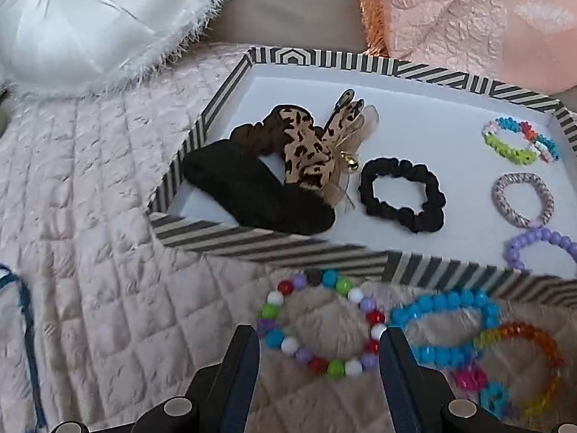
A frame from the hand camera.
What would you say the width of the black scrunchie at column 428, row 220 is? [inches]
2.4 inches

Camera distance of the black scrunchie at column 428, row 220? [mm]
242 millimetres

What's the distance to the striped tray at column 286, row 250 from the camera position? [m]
0.213 metres

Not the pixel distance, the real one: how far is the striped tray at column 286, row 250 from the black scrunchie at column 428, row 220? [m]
0.098 metres

